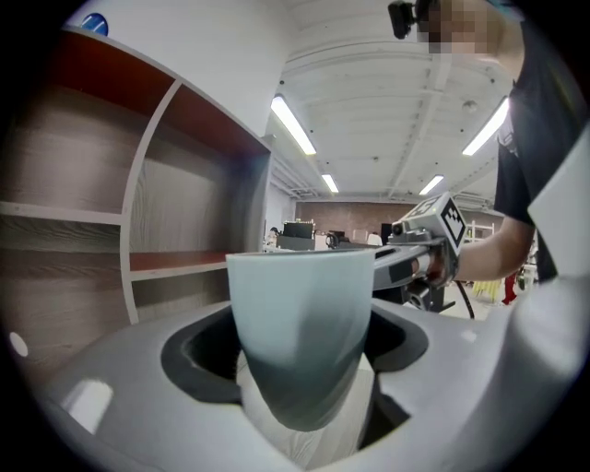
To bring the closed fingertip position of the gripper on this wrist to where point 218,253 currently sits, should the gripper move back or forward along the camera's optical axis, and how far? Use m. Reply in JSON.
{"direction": "forward", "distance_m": 0.198}

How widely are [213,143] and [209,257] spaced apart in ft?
0.896

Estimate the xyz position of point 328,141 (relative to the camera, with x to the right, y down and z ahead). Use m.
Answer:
(0.587, -1.766, 2.294)

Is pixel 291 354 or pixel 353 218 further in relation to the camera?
pixel 353 218

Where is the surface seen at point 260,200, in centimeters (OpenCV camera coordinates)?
(-9.0, -8.4, 32.6)

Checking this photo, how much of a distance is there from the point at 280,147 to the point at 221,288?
2.993 metres

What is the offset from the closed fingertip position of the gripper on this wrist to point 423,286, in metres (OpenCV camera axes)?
(0.166, 0.017, 0.036)

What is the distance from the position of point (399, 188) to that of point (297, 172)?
10.259 ft

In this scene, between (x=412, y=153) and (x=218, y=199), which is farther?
(x=412, y=153)

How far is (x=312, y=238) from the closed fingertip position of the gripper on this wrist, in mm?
2304

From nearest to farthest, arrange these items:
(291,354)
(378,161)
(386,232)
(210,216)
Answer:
(291,354) < (210,216) < (378,161) < (386,232)

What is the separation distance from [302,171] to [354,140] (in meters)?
1.690

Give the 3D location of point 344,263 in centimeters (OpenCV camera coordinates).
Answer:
(1.9, 1.2, 5.5)

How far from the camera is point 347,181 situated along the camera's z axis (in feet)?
12.517

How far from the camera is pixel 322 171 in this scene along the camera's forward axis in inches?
135.87

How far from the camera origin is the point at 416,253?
0.127 meters

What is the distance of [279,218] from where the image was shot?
174.38 inches

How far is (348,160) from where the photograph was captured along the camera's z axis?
111.14 inches

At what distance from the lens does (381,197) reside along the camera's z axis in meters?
4.019

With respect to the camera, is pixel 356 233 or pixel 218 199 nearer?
pixel 218 199

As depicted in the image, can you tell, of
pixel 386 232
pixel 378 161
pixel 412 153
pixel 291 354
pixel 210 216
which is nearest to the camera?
pixel 291 354

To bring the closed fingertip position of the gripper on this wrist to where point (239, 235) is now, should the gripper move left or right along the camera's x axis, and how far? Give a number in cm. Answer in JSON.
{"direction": "left", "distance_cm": 16.1}

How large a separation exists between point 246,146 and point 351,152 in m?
2.942

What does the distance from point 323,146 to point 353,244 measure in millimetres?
1980

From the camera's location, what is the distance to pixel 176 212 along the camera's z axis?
24.2cm

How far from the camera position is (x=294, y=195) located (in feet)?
14.763

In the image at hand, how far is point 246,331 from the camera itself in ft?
0.202
